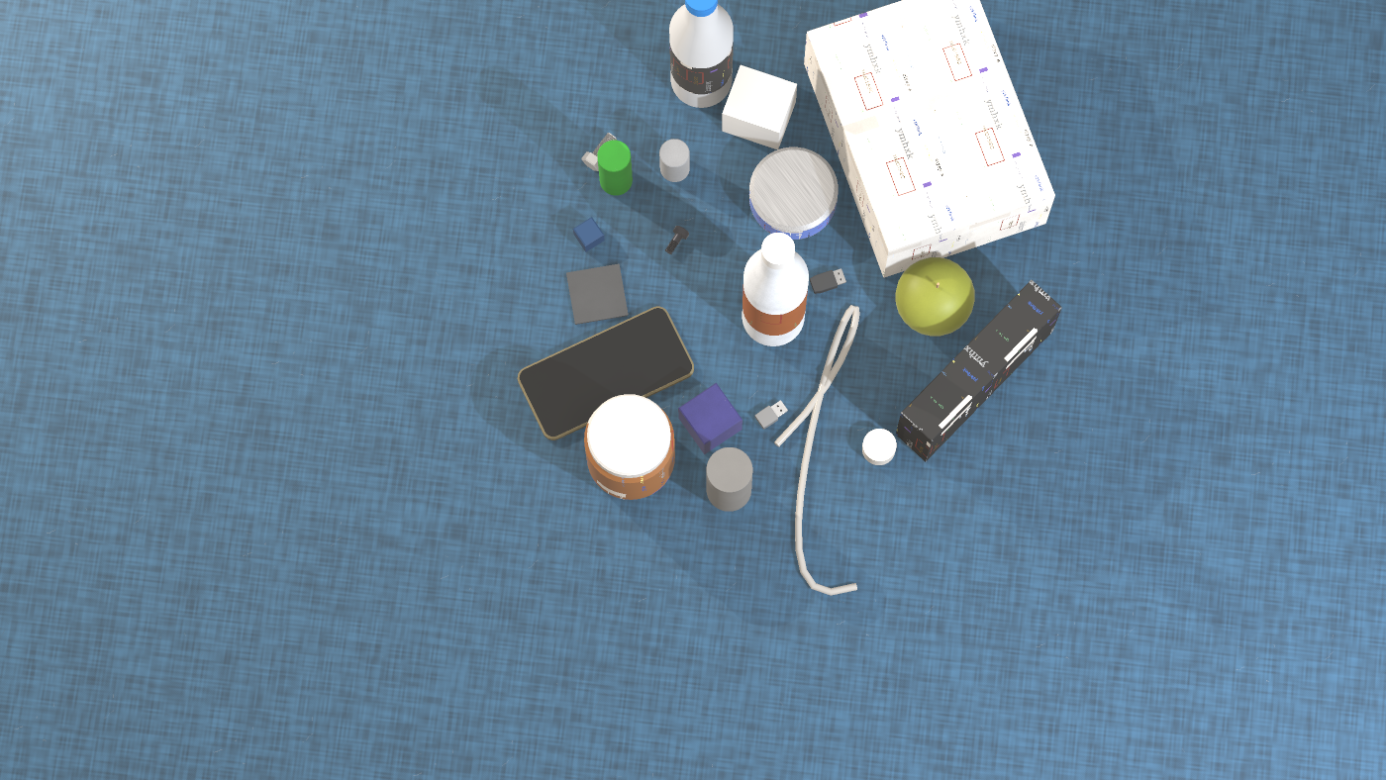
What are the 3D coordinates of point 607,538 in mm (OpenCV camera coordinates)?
(-81, 141, 3226)

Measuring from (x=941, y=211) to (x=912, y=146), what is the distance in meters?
0.069

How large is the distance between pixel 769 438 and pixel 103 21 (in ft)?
2.543

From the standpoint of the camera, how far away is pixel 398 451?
3.247 m

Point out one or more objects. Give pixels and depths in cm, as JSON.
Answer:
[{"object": "block", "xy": [710, 418], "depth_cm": 321.0}]

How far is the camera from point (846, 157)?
3263 millimetres

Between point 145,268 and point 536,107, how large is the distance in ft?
1.340

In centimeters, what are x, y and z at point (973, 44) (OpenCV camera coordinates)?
(26.6, -32.8, 324.5)

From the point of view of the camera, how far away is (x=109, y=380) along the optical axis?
10.712 ft

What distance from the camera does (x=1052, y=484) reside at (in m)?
3.238

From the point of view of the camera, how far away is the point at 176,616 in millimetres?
3210

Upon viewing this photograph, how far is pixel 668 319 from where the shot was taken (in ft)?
10.726

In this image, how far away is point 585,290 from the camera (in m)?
3.282

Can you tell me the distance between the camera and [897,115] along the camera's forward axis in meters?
3.228

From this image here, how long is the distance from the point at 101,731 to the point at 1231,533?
107.5cm
